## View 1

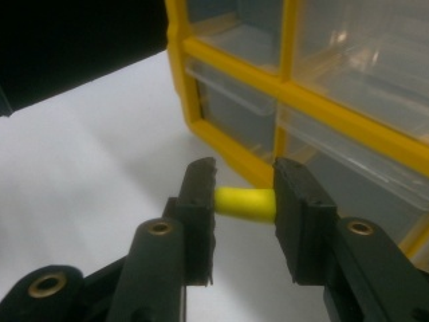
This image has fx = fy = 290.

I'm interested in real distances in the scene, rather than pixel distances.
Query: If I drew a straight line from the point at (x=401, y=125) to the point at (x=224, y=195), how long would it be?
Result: 5.0 inches.
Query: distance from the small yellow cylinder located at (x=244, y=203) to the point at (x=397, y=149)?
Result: 4.6 inches.
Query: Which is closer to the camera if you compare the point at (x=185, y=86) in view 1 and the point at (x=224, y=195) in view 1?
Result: The point at (x=224, y=195) in view 1.
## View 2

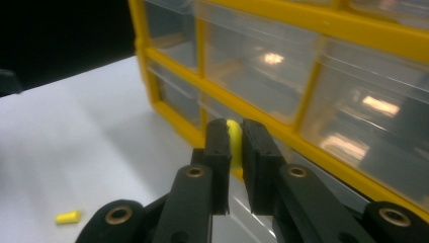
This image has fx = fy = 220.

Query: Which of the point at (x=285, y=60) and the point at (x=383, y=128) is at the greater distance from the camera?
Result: The point at (x=285, y=60).
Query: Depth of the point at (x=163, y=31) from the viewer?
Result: 11.0 inches.
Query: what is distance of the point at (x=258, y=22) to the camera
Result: 6.4 inches.
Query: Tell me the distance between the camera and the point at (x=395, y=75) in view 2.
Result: 4.5 inches.
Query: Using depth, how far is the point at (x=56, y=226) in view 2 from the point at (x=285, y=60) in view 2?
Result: 11.6 inches.
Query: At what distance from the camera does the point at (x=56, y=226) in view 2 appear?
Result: 9.7 inches.
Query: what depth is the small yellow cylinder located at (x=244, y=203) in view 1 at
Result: 3.3 inches.
